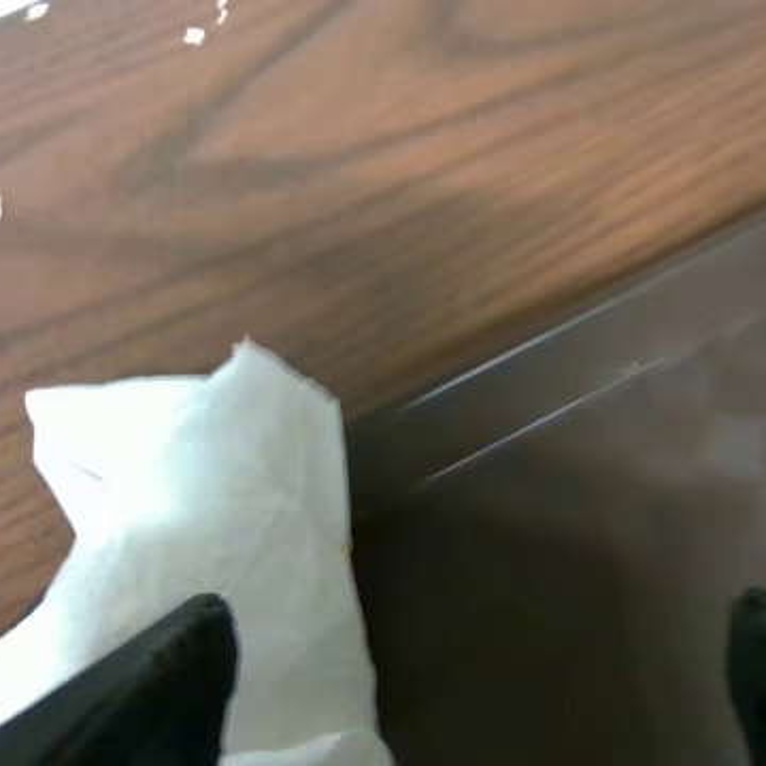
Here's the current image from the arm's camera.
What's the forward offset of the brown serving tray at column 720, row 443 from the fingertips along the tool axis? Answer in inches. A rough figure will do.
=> approximately 2 inches
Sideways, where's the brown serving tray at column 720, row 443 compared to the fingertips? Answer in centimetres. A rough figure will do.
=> right by 5 centimetres
